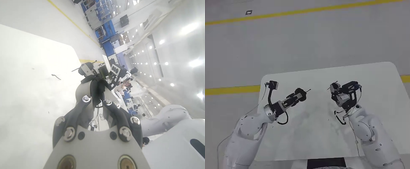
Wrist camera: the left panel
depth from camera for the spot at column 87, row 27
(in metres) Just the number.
4.30
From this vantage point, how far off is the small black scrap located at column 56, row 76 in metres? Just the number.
0.42
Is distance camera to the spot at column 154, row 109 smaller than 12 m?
Yes.
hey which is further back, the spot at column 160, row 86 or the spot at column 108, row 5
spot at column 160, row 86
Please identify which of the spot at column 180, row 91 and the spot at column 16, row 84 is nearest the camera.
spot at column 16, row 84
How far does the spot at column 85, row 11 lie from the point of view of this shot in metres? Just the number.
4.75
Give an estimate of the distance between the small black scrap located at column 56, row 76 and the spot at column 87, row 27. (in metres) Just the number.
5.15
